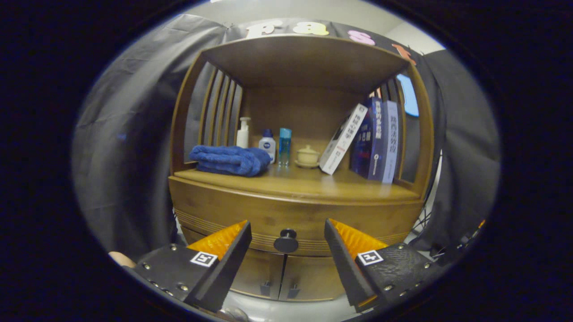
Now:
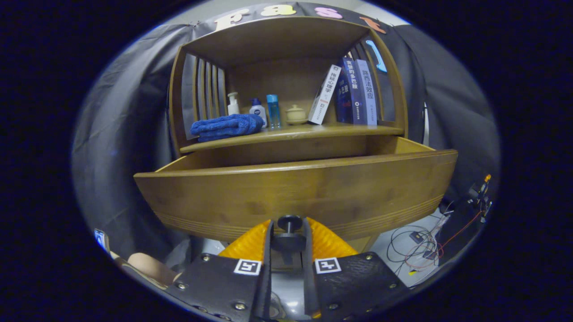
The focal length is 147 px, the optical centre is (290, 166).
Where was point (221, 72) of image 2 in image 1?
[239, 89]
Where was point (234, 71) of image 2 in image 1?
[252, 92]
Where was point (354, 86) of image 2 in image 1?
[378, 136]
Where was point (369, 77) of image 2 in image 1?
[397, 126]
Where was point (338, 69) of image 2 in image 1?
[364, 110]
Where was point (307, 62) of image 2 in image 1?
[331, 96]
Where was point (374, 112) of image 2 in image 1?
[392, 169]
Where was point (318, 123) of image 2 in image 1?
[329, 173]
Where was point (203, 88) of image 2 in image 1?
[214, 106]
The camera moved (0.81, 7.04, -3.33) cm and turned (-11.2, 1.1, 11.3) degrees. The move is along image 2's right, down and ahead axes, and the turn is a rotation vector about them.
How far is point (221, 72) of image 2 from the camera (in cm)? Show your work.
Same point in image 1: (239, 89)
Lens distortion: too large to triangulate
Depth ≈ 45.9 cm
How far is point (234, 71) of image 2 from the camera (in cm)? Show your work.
Same point in image 1: (252, 92)
Lens distortion: too large to triangulate
Depth ≈ 48.9 cm
